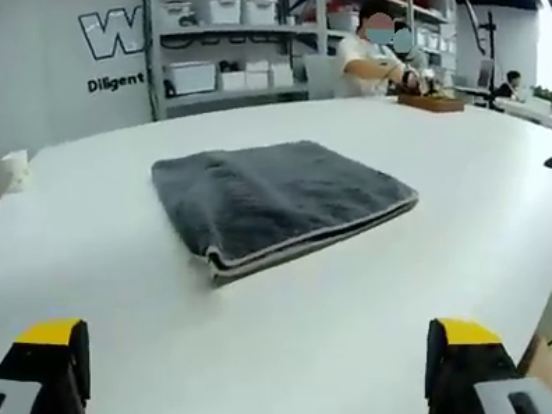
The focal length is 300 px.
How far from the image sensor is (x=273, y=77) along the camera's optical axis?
8.591 ft

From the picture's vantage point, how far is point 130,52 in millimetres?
2154

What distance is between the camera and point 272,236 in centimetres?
31.7

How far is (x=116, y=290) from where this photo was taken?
0.260 metres

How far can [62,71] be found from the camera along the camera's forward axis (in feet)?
6.063

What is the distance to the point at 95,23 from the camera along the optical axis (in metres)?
1.845

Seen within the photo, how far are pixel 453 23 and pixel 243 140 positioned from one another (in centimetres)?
507.5

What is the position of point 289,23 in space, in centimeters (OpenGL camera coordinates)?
(16.1, 180.1, -249.8)

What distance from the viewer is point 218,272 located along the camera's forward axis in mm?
273

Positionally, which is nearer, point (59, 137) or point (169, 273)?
point (169, 273)

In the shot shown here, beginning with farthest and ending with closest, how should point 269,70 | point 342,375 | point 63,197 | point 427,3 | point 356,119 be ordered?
1. point 427,3
2. point 269,70
3. point 356,119
4. point 63,197
5. point 342,375

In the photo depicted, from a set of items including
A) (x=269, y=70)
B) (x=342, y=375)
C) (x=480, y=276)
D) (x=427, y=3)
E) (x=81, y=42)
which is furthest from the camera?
(x=427, y=3)

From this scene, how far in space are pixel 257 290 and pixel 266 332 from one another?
5.2cm

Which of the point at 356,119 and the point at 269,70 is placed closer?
the point at 356,119

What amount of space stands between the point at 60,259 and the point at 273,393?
301mm

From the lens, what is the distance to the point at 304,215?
1.156 ft

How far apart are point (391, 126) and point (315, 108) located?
1.291 feet

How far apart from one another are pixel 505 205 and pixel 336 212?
1.061 ft

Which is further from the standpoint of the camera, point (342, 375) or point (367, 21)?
point (367, 21)

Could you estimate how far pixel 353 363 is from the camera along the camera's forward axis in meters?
0.194

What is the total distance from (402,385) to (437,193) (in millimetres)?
359

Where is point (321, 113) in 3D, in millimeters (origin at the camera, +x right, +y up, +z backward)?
(173, 347, -1058)

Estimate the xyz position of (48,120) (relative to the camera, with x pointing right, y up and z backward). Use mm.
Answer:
(-1976, 742, -1923)
